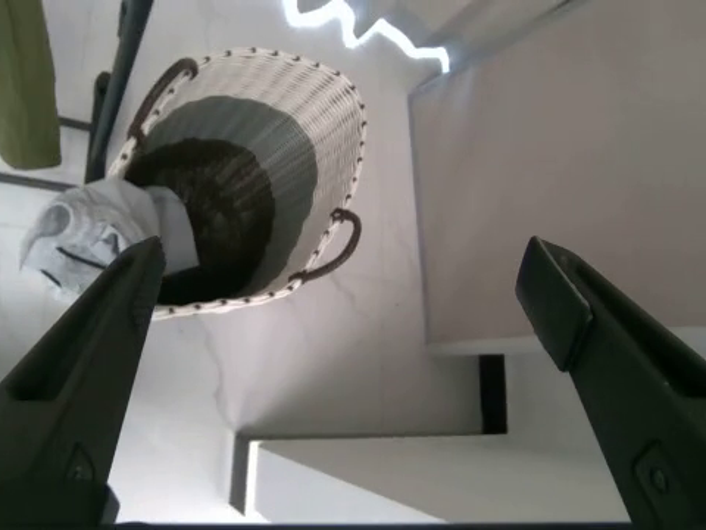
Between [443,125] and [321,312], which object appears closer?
[321,312]

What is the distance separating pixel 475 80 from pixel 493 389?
899 millimetres

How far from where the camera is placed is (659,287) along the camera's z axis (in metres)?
1.006

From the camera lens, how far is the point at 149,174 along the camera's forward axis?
947 millimetres

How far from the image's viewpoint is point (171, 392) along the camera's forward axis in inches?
38.76

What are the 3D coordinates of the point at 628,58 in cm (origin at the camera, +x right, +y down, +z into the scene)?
(60.1, -45.3, 109.4)

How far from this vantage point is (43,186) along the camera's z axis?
0.900m

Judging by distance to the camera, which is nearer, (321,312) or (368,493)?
(368,493)

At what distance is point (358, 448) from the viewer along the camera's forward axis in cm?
99.9

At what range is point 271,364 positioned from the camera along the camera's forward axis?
1.122 metres

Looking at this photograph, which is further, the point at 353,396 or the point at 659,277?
the point at 353,396

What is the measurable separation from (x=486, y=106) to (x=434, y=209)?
1.023 ft

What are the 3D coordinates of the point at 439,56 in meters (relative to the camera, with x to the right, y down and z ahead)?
(0.266, -0.654, 1.521)

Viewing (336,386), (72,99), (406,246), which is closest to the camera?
(72,99)

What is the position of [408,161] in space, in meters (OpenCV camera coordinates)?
(0.165, -0.319, 1.487)

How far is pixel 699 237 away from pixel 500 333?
45.5 centimetres

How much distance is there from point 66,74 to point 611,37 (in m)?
1.209

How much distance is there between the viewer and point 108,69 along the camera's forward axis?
1006 millimetres

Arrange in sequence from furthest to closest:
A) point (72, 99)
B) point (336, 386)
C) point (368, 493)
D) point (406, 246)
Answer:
1. point (406, 246)
2. point (336, 386)
3. point (72, 99)
4. point (368, 493)

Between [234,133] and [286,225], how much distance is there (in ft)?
0.701

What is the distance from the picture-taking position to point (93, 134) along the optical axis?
0.953 m

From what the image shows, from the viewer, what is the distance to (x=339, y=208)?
0.752 metres

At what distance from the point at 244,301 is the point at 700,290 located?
2.845ft
